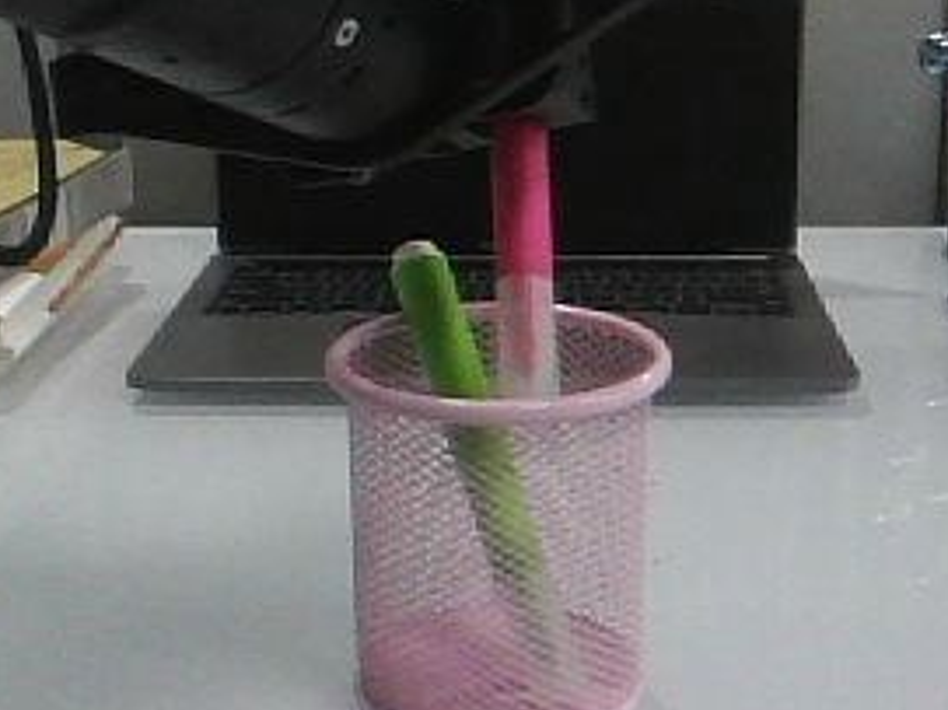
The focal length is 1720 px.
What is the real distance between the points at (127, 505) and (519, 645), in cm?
23.3
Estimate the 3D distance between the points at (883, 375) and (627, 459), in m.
0.343
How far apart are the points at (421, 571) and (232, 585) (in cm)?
13.9
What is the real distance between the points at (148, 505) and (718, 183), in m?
0.393
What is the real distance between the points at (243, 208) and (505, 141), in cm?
46.9
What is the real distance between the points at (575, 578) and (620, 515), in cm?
2.1
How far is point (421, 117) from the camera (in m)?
0.884
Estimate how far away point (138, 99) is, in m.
0.404
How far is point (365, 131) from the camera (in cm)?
88.4
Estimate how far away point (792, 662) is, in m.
0.506
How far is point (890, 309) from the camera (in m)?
0.847
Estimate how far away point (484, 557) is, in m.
0.429
